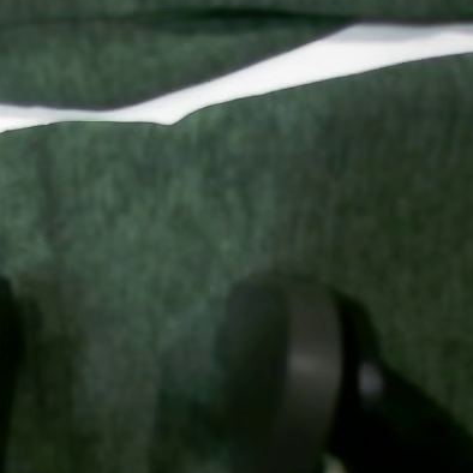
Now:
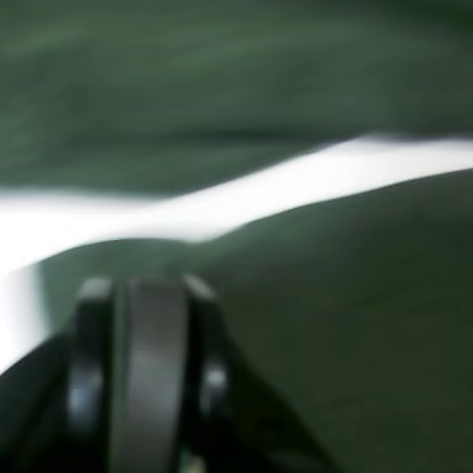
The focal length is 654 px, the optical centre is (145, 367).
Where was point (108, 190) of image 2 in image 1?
[46, 87]
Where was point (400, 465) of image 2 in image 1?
hidden
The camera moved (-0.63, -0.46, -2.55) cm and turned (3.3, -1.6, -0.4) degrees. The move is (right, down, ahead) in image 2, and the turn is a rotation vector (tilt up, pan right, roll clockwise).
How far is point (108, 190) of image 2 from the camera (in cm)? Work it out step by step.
In image 1: (46, 87)
Lens distortion: small
With the camera's turn undone = (46, 87) rotated by (-3.3, 1.6, 0.4) degrees = (68, 131)
Shift in y = 131 - 190 = -59 px
Pixels from centre = 131 - 367 = -236 px
Depth = (focal length * move down - pixels from centre * move ahead) / shift = (654 * (-0.46) - (-236) * (-2.55)) / (-59) = (-300.84 - 601.8) / (-59) = -902.64 / (-59) = 15.3 cm
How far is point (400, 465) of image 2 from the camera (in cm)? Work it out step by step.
In image 1: hidden, so can't triangulate
Estimated depth ~ 13.7 cm
